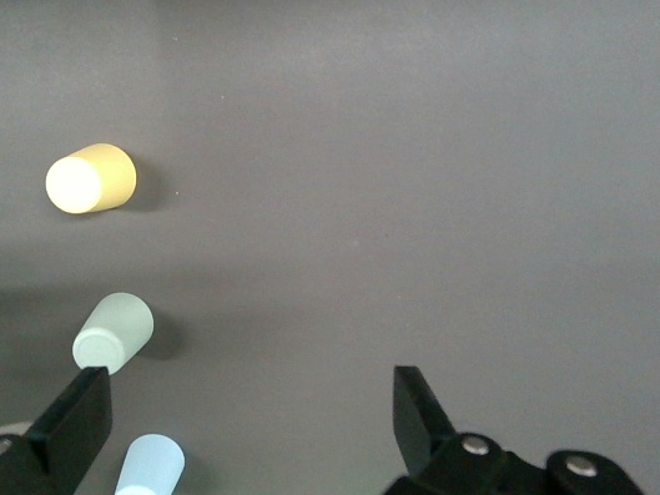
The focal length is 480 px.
**Question:** What distance is the yellow cup from the camera at? Round it.
**Answer:** Roughly 48 cm.

**Question:** How wide is the yellow cup where the fingers would close on it? Round it.
**Answer:** Roughly 6 cm.

